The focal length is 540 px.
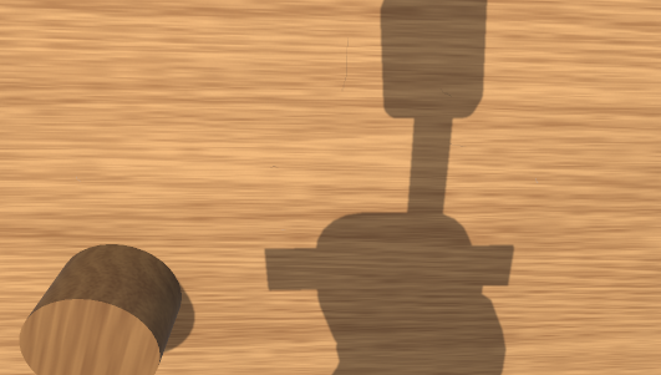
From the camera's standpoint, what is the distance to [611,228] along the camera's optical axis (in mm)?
243

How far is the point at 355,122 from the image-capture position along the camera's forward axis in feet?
0.719

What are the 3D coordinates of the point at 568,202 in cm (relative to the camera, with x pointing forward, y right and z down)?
(23.7, 10.7, 0.7)

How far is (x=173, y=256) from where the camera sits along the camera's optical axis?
0.251 meters

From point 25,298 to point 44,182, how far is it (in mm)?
64

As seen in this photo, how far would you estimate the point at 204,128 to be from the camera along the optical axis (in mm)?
221

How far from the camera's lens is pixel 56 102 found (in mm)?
216

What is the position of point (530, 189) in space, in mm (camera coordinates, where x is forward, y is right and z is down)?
(234, 88, 1)

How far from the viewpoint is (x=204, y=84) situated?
0.212 m

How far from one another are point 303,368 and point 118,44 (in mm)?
177

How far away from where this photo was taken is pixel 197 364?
0.928 feet

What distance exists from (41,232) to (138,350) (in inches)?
2.66

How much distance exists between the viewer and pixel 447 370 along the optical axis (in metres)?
0.286
